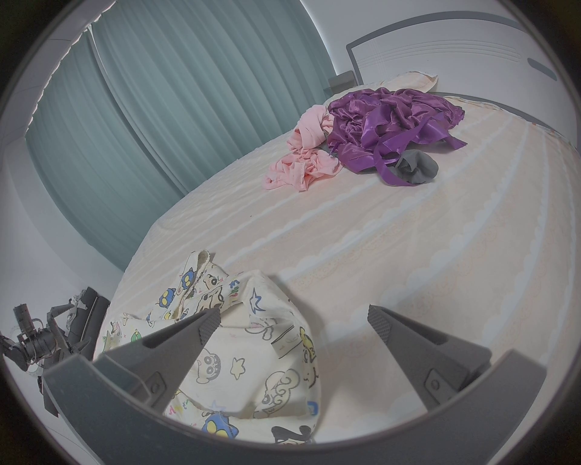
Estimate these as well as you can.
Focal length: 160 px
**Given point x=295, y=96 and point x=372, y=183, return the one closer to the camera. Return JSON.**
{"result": "point x=372, y=183"}

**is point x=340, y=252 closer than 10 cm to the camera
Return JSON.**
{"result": false}

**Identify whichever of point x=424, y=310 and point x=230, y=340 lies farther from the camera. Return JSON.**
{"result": "point x=230, y=340"}

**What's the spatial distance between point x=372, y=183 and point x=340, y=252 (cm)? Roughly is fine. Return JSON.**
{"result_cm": 13}

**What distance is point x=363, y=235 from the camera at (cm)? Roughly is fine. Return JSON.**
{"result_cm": 17}

